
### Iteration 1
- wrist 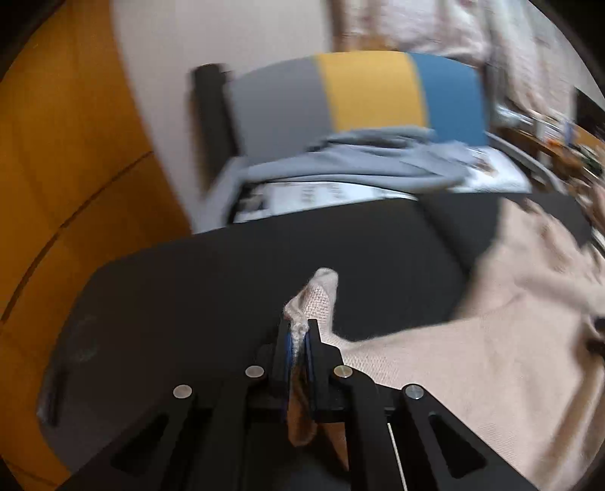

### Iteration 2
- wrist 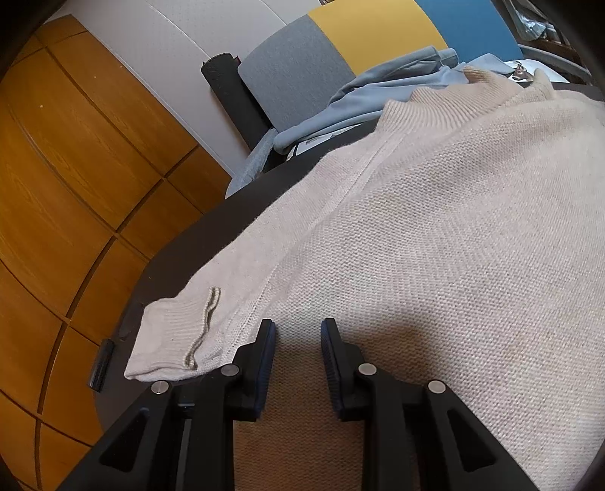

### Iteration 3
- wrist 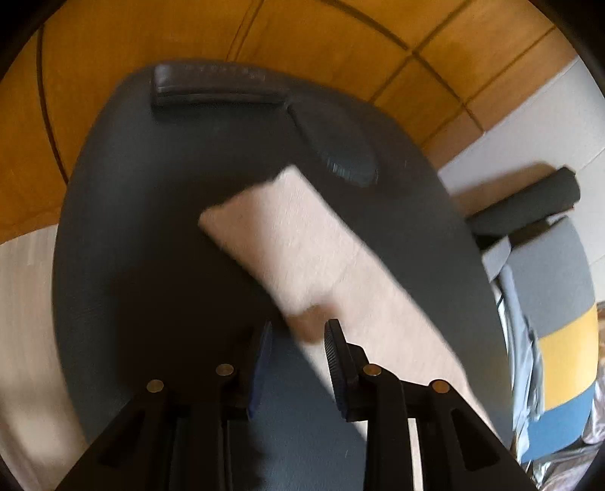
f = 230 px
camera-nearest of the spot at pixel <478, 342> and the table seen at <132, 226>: the table seen at <132, 226>
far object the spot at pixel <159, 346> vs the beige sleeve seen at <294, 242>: the beige sleeve seen at <294, 242>
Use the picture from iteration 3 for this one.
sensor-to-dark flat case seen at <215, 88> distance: 15.8 centimeters
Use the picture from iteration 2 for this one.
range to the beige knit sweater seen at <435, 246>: 11.4 centimeters
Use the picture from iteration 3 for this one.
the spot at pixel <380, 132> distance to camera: 31.3 centimeters
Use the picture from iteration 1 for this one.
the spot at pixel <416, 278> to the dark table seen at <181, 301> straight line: 34.5 centimeters
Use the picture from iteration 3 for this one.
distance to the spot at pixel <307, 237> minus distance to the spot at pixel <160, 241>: 4.2 centimeters
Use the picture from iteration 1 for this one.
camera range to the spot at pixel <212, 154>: 89.1 centimeters
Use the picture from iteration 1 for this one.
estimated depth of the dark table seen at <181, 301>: 33.3 centimeters
